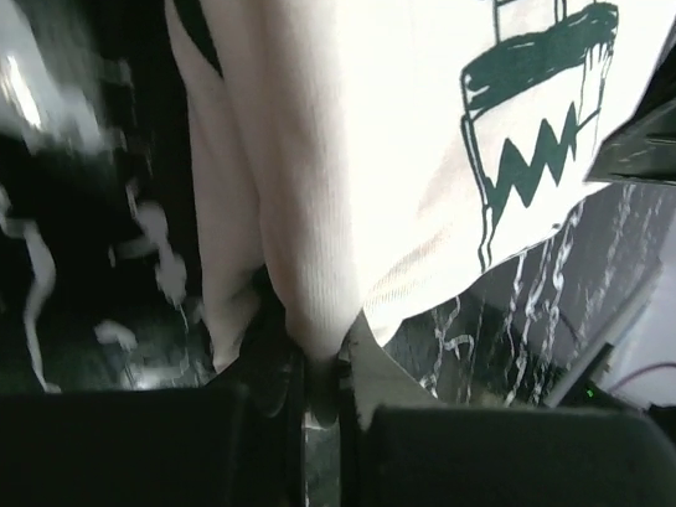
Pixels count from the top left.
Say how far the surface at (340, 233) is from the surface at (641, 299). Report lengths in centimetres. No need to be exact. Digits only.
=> 78
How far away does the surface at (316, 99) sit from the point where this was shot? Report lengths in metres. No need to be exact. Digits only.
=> 0.09
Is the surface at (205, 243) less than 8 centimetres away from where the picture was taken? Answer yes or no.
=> No.
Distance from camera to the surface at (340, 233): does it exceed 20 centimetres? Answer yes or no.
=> No.
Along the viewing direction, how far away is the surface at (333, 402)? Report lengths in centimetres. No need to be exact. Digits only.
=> 11
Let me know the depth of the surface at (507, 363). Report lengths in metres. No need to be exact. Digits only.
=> 0.36
